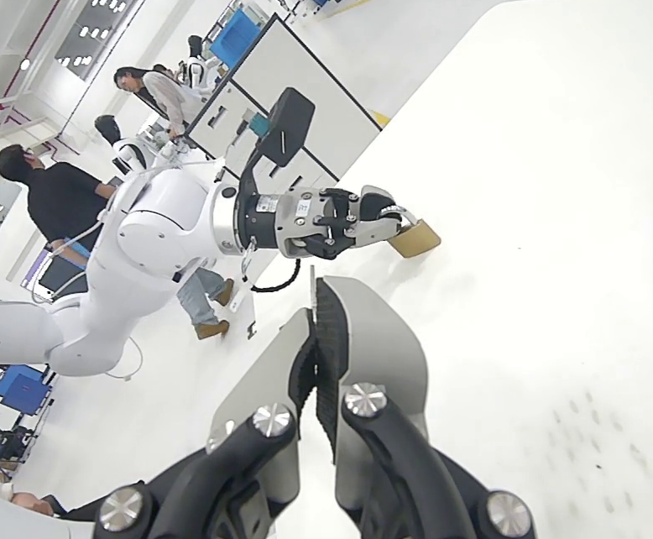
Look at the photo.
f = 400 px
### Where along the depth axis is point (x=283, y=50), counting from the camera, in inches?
70.7 in

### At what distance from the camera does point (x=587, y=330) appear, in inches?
9.7 in

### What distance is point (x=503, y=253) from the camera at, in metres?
0.334 m

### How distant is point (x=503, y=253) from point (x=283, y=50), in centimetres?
176.1 cm

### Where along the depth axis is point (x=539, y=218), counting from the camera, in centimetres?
32.7 cm

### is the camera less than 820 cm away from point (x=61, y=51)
yes

